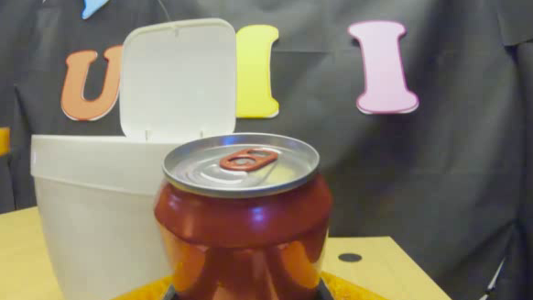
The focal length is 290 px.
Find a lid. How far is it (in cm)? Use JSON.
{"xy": [245, 163], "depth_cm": 9.8}
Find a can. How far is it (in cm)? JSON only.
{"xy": [242, 203], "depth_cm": 8.2}
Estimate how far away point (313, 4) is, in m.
0.77
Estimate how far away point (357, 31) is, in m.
0.72
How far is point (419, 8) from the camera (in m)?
0.66
